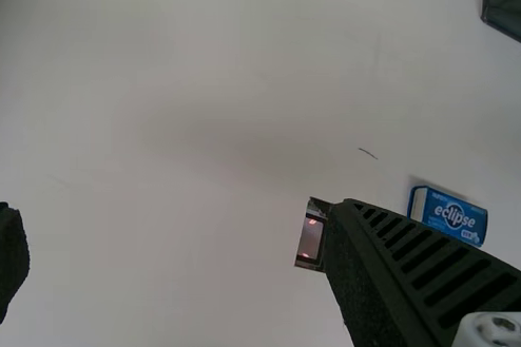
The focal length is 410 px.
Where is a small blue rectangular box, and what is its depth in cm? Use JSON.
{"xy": [459, 219], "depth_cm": 37.6}
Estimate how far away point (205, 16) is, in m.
0.33
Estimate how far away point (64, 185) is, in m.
0.29
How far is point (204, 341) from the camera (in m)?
0.31
